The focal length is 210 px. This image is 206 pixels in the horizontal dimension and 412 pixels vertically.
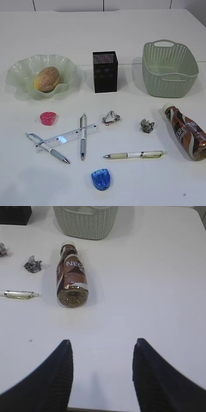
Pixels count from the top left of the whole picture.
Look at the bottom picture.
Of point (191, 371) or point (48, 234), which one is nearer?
point (191, 371)

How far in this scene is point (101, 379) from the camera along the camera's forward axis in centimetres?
33.1

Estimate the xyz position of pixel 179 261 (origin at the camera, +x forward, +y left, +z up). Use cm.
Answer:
(50.2, -18.3, 11.4)

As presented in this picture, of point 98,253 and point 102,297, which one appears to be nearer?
point 102,297

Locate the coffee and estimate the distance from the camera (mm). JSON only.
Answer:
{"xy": [71, 276], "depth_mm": 376}

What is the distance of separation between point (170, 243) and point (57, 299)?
33.0 centimetres

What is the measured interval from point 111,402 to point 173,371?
255 millimetres

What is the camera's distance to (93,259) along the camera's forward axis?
494 millimetres

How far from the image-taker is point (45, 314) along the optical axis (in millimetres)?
396

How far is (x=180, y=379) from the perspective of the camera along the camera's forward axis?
0.257 ft

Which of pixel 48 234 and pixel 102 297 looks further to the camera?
pixel 48 234

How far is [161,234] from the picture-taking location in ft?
1.855

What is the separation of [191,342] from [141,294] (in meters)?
0.132

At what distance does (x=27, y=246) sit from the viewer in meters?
0.511

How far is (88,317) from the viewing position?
397 mm

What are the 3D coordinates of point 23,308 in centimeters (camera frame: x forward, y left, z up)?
(40.2, 15.0, 0.1)

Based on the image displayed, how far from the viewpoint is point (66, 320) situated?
390 mm

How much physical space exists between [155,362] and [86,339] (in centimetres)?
28.6
